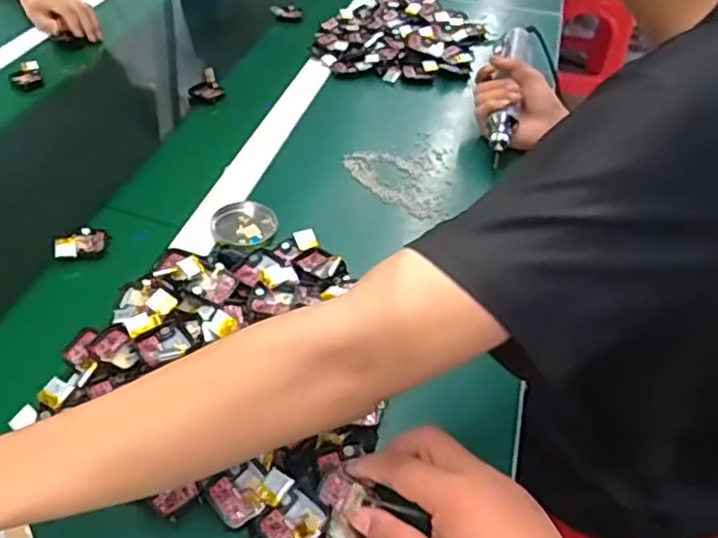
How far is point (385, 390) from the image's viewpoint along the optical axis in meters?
0.389

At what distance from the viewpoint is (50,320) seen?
559 mm

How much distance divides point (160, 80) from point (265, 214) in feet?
2.926

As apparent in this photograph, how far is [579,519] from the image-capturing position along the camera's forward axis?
0.757 m

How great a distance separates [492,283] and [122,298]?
1.037ft

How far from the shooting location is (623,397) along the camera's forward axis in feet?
2.085

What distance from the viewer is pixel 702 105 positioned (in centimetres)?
42.8

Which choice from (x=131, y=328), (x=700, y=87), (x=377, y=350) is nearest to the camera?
(x=377, y=350)

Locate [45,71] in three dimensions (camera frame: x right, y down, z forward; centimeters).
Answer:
(-45.0, -28.4, 86.1)

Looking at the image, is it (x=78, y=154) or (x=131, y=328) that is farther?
(x=78, y=154)

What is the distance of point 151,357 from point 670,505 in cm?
50.3

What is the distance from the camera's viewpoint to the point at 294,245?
2.036ft

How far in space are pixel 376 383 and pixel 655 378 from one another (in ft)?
0.996

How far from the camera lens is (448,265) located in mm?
404

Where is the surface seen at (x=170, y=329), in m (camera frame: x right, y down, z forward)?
(-0.151, 0.048, 0.504)

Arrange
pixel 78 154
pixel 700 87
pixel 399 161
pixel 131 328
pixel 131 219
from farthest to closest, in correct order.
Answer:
pixel 78 154, pixel 399 161, pixel 131 219, pixel 131 328, pixel 700 87

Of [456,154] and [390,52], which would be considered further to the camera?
[390,52]

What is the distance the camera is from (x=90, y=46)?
0.950m

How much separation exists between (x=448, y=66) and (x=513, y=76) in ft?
0.521

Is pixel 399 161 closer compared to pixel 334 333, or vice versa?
pixel 334 333

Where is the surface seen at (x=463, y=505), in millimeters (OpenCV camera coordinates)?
(57, 136, 406)

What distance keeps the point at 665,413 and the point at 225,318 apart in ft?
1.248

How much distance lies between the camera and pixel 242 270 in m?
0.572
